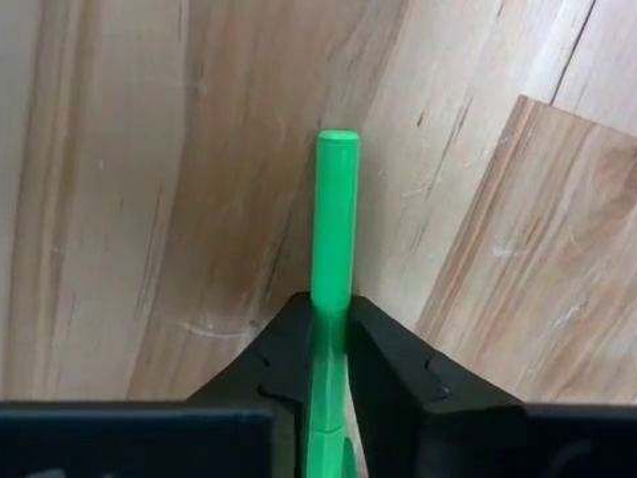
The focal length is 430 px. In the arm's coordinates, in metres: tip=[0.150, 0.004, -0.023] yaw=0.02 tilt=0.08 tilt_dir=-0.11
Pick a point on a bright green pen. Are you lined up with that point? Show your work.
Bright green pen: pixel (332, 211)
Where the gripper would land: (336, 317)
Gap right in the image ≈ -0.002 m
Gap up in the image ≈ 0.029 m
Image right, in the arm's axes = (cos(yaw), sin(yaw)) = (cos(0.02), sin(0.02)) = (1.000, 0.020)
Image up, in the arm's axes = (-sin(yaw), cos(yaw)) = (-0.020, 1.000)
Move = gap right × image right + gap up × image up = -0.002 × (1.000, 0.020) + 0.029 × (-0.020, 1.000) = (-0.003, 0.029) m
Target = tip + move = (0.150, 0.004) + (-0.003, 0.029) = (0.147, 0.033) m
Distance to move = √((-0.003)² + 0.029²) = 0.029 m
Lined up (within 0.02 m)? 0.029 ≥ 0.02, so no
